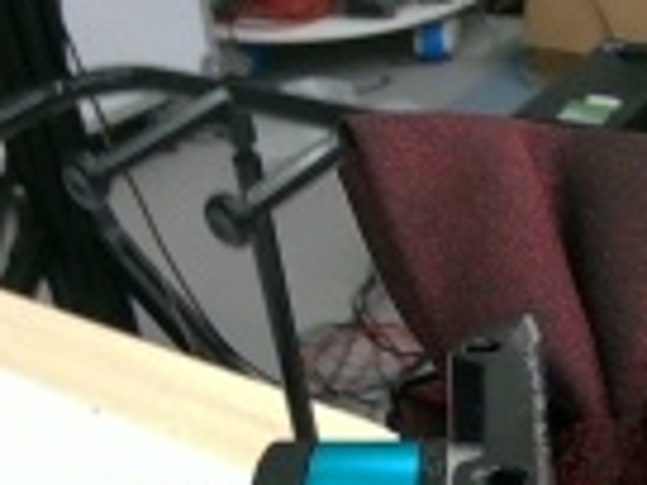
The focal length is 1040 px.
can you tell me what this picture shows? it's a blurry view over the edge of a table towards some dark metal bars and a fabric-covered seat, with clutter on the floor behind.
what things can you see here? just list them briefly table, fabric seat, dark metal bars, tangled wires, cardboard box
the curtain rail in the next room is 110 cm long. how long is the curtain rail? the curtain rail is 110 cm long.
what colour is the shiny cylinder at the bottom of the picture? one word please blue
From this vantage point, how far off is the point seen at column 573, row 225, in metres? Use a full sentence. The z-distance from the camera to the point seen at column 573, row 225 is 0.13 m.
